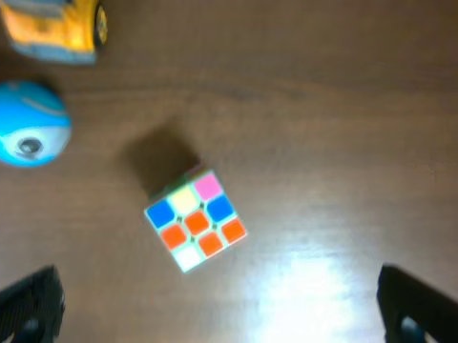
- what sideways move puts the gripper in line with the pastel multicoloured puzzle cube?
- Left 0.014 m.
- How much farther forward along the approach axis is the pastel multicoloured puzzle cube than the fingertips?
- 0.111 m.
